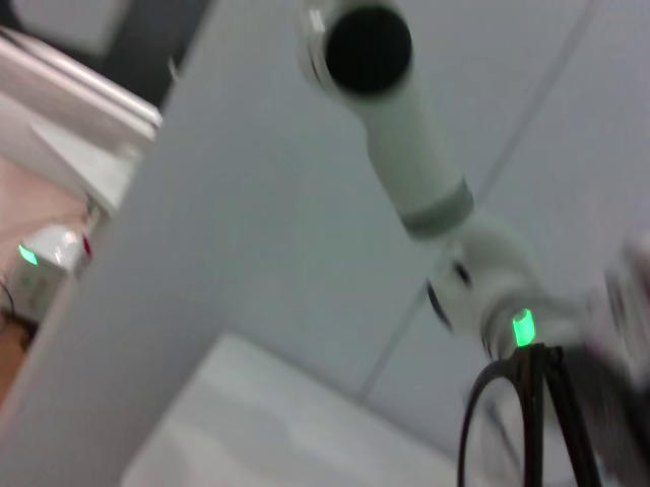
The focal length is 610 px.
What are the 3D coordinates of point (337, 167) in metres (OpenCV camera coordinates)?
(0.006, -0.087, 0.686)

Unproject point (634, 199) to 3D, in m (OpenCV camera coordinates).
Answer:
(0.342, -0.052, 0.702)

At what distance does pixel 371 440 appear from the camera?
0.643 m

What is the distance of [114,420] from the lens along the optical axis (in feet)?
2.455

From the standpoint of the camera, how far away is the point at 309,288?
28.10 inches

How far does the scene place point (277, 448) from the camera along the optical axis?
522 millimetres

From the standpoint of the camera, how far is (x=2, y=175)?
7.204ft

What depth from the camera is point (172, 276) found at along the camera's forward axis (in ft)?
2.329

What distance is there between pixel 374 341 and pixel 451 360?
96mm

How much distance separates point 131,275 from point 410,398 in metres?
0.359

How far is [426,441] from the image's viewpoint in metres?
0.737

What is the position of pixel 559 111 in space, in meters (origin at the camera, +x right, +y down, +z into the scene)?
(0.249, -0.147, 0.679)

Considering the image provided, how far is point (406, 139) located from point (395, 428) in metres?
0.420

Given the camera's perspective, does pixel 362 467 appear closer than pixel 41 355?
Yes

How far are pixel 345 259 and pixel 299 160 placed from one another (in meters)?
0.125

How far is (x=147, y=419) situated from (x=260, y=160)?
1.126ft

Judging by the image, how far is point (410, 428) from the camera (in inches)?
29.13

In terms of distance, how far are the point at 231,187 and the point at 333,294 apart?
171 mm

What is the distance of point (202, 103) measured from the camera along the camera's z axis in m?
0.670
